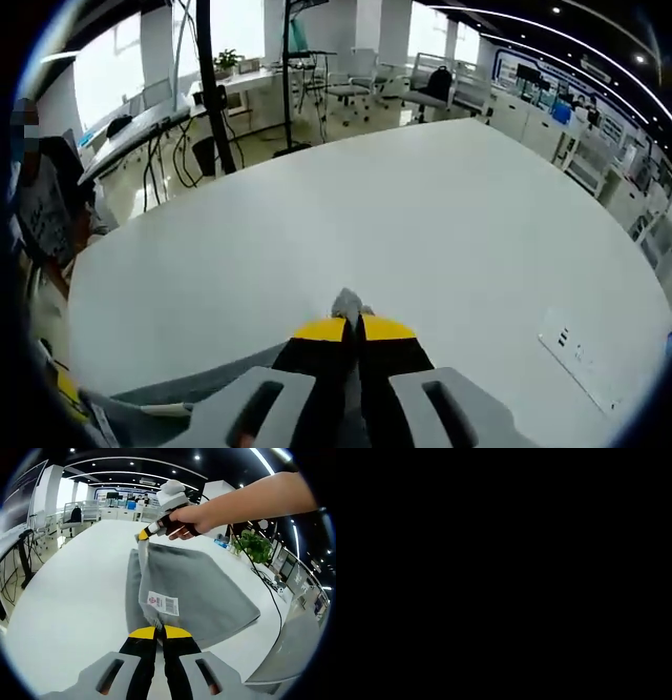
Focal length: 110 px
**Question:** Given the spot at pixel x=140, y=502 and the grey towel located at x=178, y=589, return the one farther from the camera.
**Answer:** the spot at pixel x=140, y=502

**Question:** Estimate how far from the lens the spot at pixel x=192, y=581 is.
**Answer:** 31cm

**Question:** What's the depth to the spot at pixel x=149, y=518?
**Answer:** 240cm

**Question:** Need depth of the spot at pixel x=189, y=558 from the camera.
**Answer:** 44cm

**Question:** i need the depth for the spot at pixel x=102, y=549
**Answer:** 34cm

